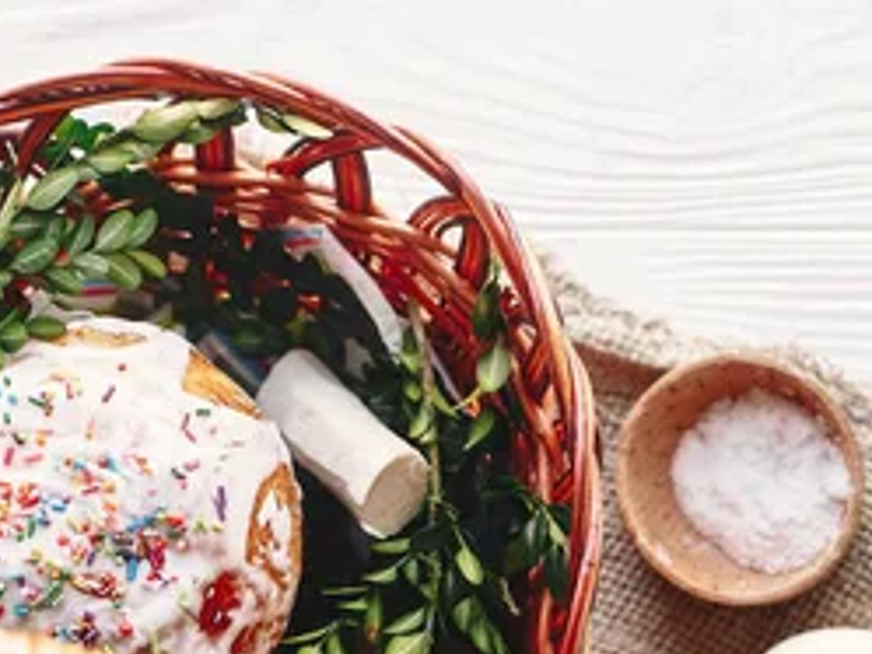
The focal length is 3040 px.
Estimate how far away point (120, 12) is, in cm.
82.3
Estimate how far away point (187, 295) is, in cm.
72.6
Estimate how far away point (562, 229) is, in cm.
81.9
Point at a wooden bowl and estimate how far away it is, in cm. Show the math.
Position in the image: (660, 491)
Edge pixels: (705, 361), (733, 606)
Apparent span = √((733 − 705)² + (606 − 361)²) = 247 px
Real span ≈ 6.4 cm
Depth = focal length × real span / apparent span = 3040 × 6.4 / 247 = 78.8 cm
